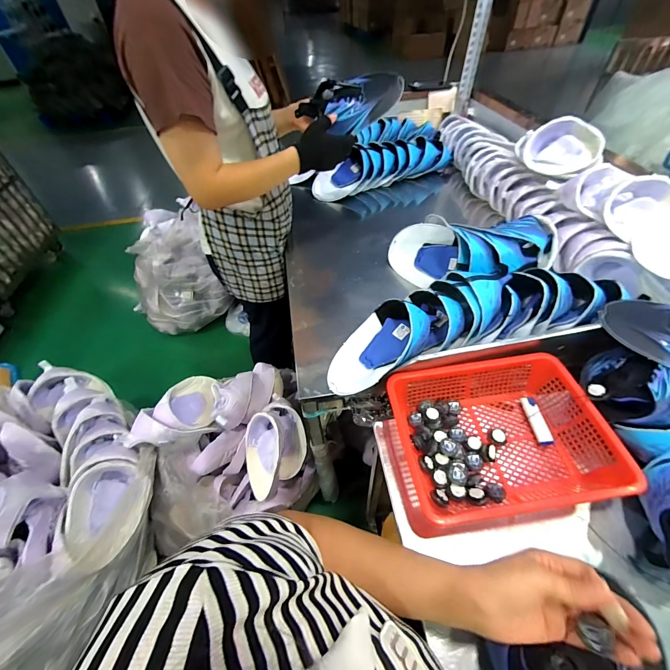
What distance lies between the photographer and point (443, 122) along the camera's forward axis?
4.108ft

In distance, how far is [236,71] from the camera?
2.098 feet

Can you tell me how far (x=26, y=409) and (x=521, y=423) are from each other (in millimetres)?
1064

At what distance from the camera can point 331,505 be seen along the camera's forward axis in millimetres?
1128

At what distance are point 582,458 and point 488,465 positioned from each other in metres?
0.141

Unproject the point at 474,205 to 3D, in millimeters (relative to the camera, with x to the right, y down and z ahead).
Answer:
(457, -423, 1027)

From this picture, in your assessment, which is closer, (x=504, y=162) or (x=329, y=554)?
(x=329, y=554)

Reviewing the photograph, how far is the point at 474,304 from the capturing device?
1.841 feet

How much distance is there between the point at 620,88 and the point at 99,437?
3.003 metres

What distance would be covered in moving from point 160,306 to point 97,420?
0.925 m

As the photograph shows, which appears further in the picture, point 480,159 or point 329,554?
point 480,159

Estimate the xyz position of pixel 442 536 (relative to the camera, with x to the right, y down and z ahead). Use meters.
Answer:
(0.151, 0.285, 0.443)

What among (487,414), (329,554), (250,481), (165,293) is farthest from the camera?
(165,293)

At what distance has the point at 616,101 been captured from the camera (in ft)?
5.983

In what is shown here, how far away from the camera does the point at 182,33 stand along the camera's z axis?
0.524 m

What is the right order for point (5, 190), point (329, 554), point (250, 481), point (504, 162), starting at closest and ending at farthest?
point (329, 554) < point (250, 481) < point (504, 162) < point (5, 190)

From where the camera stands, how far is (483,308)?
0.563 metres

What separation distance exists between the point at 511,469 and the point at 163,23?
0.895 m

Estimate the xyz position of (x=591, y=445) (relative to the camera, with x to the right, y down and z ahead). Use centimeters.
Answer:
(38.9, 16.8, 47.8)

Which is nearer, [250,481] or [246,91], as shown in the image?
[246,91]

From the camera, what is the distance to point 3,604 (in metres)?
0.512

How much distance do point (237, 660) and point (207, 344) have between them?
1549 millimetres

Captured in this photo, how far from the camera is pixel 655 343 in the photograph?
480mm
